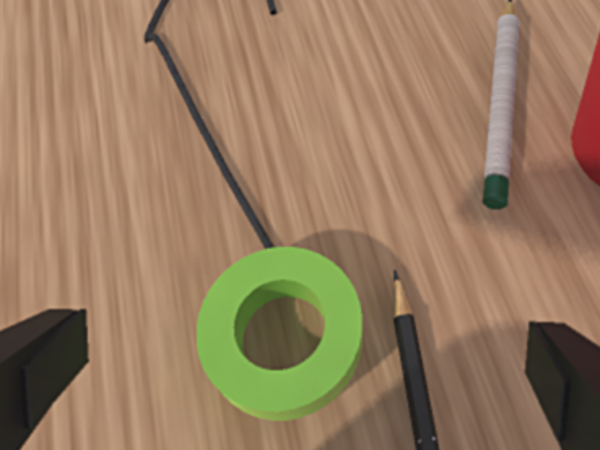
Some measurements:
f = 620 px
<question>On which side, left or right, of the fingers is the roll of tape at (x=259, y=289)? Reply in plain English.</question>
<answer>Horizontally, the roll of tape is offset from the gripper to the left.</answer>
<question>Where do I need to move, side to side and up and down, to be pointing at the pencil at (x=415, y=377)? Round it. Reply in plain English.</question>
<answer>The planar move that aligns the end effector with the pencil at (x=415, y=377) is 3 centimetres to the right and 5 centimetres down.</answer>
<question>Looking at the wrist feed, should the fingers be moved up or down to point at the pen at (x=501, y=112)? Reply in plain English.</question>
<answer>To aim directly at the pen at (x=501, y=112), the end effector must shift, in its own camera frame, up.</answer>
